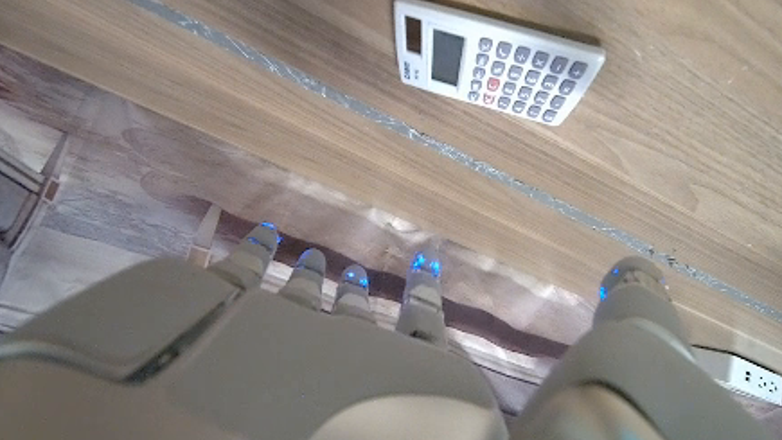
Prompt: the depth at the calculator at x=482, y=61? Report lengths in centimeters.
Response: 17.5 cm

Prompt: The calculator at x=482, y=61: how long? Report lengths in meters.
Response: 0.085 m

